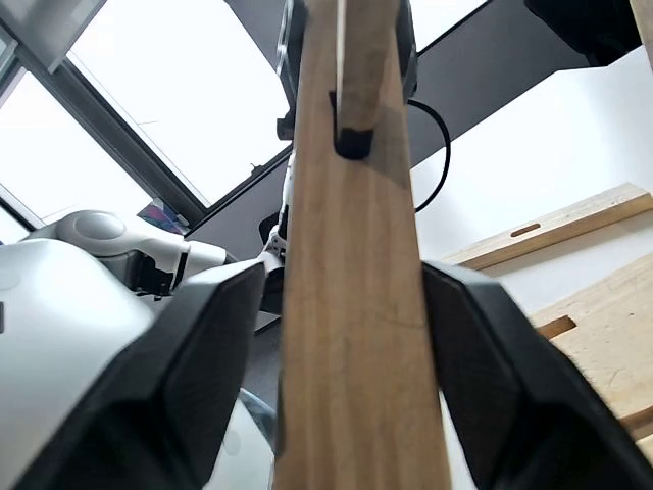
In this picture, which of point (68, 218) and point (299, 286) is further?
point (68, 218)

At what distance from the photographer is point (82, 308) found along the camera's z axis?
21.0cm

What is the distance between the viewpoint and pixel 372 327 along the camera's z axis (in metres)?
0.08

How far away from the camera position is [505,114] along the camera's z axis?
74.0 cm

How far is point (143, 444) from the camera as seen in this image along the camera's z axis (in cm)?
5.4

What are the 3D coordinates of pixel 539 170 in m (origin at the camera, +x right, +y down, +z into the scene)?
(0.320, -0.138, 0.476)

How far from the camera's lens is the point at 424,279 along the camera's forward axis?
0.09 metres

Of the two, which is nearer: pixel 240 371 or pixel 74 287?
pixel 240 371

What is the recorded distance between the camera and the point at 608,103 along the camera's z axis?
1.644ft

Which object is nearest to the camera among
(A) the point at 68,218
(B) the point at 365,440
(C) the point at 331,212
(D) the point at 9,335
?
(B) the point at 365,440

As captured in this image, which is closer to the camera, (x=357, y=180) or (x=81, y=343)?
(x=357, y=180)

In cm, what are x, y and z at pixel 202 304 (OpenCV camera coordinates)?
(-2.9, 1.0, 6.9)

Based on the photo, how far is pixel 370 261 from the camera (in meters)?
0.09

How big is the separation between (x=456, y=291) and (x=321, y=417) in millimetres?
44

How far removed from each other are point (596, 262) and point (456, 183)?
1.167 feet

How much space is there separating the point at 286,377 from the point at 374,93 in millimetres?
82

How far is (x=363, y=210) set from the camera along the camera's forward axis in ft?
0.31

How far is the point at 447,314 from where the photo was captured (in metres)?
0.08

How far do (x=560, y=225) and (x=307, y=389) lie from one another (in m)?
0.38

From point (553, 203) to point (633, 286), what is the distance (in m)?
0.20

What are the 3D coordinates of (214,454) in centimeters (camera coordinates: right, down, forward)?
(-2.7, 4.6, 7.3)

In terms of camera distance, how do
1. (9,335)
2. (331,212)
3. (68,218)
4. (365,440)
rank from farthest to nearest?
(68,218) → (9,335) → (331,212) → (365,440)

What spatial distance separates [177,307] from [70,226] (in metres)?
0.29
